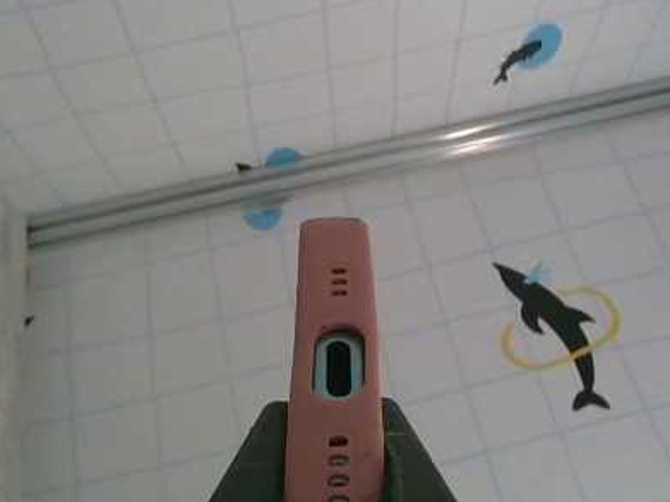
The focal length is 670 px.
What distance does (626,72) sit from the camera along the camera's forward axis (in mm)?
819

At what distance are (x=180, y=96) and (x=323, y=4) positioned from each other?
0.177 meters

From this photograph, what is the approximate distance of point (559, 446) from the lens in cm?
69.2

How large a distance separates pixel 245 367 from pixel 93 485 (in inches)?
7.58

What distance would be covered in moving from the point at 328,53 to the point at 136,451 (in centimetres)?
45.5

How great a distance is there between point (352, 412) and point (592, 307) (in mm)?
728

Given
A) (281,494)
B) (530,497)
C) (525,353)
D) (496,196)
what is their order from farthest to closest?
1. (496,196)
2. (525,353)
3. (530,497)
4. (281,494)

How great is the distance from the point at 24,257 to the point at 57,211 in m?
0.088

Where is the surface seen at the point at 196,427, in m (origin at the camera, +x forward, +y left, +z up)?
(0.714, 0.146, -0.184)

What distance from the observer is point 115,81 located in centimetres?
64.1

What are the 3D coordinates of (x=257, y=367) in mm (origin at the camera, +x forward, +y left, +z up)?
(739, 84, -126)

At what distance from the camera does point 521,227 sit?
80.0cm

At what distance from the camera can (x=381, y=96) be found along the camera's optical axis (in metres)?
0.754

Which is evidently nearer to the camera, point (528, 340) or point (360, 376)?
point (360, 376)

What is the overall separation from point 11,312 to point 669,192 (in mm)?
753

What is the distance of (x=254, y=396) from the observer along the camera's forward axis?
2.386ft

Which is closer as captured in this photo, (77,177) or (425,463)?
(425,463)

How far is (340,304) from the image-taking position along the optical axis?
0.095 meters

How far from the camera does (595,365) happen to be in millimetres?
726

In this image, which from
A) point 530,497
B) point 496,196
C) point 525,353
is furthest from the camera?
point 496,196

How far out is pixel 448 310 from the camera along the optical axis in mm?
760

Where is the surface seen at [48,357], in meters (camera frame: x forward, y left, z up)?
(0.754, 0.322, -0.119)
